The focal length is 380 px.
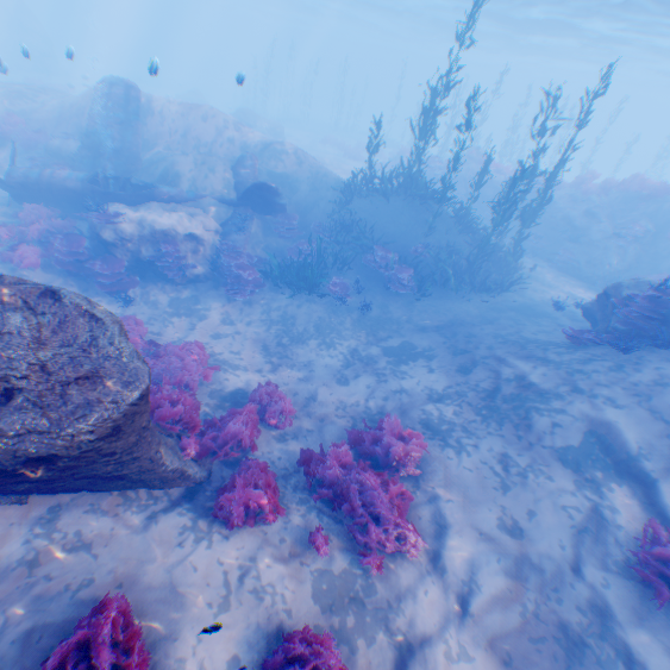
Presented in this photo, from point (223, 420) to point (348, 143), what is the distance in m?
43.2

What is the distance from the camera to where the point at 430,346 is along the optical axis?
1182cm

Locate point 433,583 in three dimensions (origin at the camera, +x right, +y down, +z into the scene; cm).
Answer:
(151, 384, 582)

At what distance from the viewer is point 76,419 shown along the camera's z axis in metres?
4.47

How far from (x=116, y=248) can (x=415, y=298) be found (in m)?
10.7

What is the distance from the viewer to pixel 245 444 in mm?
7551

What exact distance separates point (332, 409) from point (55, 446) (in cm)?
624

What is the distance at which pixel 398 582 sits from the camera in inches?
221

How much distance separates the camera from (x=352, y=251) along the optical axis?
15.0 metres

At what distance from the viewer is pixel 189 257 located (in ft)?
45.1

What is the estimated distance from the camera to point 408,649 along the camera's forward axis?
4911 millimetres

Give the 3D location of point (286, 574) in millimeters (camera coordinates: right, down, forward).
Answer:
(-664, 3222, 4992)

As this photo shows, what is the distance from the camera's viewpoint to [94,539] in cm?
476

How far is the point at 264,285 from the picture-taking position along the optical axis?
14096mm

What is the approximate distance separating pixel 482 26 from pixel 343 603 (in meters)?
53.6

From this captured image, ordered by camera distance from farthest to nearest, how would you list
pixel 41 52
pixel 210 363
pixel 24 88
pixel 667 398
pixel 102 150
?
pixel 41 52 → pixel 24 88 → pixel 102 150 → pixel 210 363 → pixel 667 398

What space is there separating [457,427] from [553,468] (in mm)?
1952

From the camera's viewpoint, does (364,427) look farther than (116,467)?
Yes

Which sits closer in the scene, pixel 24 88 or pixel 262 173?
pixel 262 173

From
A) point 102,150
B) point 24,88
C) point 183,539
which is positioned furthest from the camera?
point 24,88

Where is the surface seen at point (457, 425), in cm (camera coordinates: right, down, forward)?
(275, 206, 870)

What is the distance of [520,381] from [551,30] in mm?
42826

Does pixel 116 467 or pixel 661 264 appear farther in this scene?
pixel 661 264
